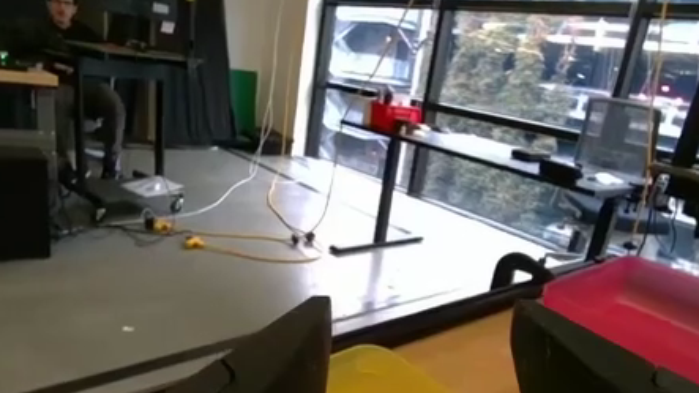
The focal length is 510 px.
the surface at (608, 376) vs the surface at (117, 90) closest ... surface at (608, 376)
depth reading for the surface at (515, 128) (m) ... 3.68
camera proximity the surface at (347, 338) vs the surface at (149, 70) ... surface at (347, 338)
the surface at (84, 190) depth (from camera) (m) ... 3.07
